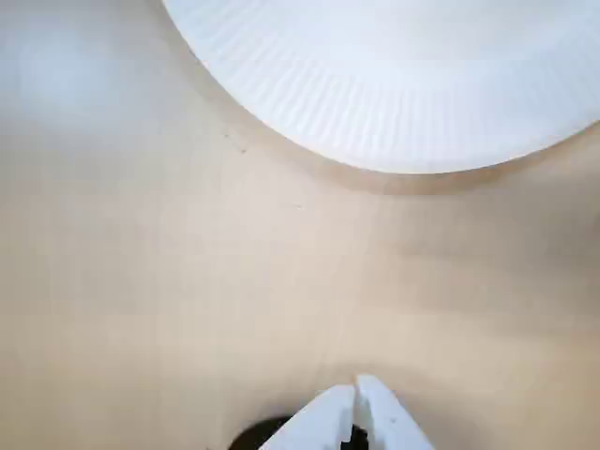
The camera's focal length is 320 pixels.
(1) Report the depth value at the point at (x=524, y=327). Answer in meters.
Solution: Approx. 0.130m.
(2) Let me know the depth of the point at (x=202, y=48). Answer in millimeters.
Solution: Approx. 94mm.
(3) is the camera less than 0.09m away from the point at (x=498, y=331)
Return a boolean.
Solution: False
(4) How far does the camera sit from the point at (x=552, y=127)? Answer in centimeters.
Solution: Approx. 10.0cm.
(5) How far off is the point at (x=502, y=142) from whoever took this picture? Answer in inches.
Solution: Approx. 4.0in.
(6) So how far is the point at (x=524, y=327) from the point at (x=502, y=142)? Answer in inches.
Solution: Approx. 3.0in.
